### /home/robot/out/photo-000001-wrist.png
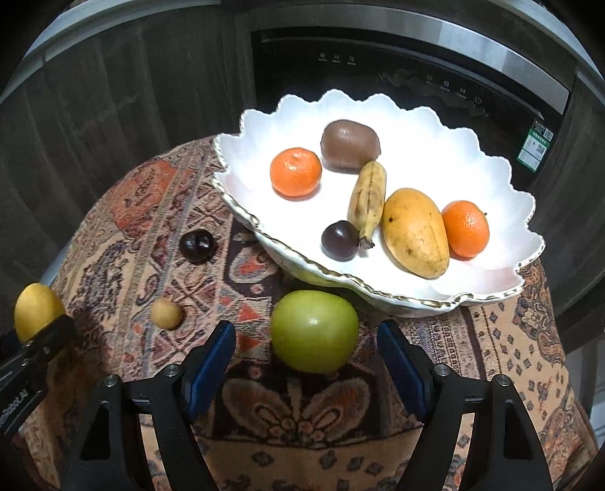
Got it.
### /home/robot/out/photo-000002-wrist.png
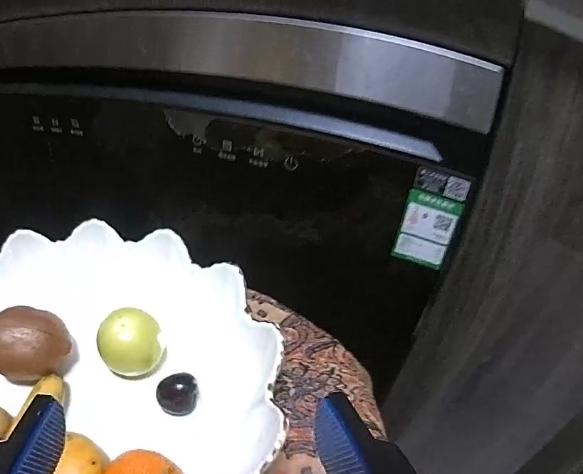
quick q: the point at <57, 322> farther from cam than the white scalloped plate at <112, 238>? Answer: no
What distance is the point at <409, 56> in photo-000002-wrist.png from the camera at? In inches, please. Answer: 11.0
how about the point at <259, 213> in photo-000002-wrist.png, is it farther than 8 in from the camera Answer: yes
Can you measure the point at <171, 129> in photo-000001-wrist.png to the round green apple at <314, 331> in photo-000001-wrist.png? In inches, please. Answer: 18.5
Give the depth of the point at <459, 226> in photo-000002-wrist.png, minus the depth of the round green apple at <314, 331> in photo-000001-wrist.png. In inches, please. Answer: 9.2
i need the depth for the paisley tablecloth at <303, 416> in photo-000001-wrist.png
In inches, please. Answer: 4.4
